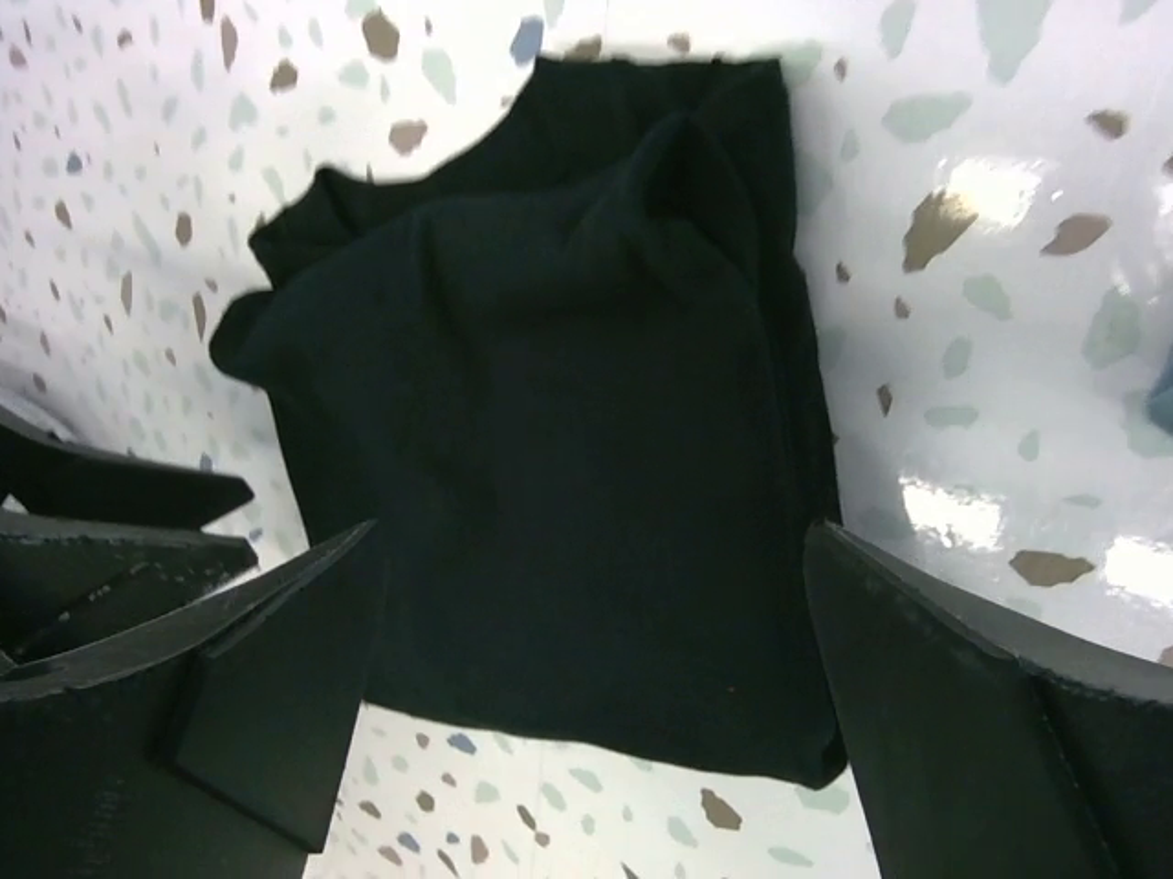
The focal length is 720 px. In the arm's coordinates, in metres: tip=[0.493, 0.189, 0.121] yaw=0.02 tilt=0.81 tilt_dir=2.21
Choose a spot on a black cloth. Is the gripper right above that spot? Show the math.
Black cloth: at (532, 356)
Going straight down, the gripper lands at: (717, 467)
Gap right in the image: about -0.067 m
Gap up in the image: about 0.027 m
Image right, in the arm's axes = (cos(yaw), sin(yaw)) = (cos(0.02), sin(0.02)) = (1.000, 0.020)
Image up, in the arm's axes = (-sin(yaw), cos(yaw)) = (-0.020, 1.000)
Move = gap right * image right + gap up * image up = -0.067 * (1.000, 0.020) + 0.027 * (-0.020, 1.000) = (-0.068, 0.026) m
Goal = tip + move = (0.493, 0.189) + (-0.068, 0.026) = (0.425, 0.215) m
Length of the move = sqrt((-0.068)^2 + 0.026^2) = 0.073 m
Lined up (within 0.02 m)? 0.073 >= 0.02, so no
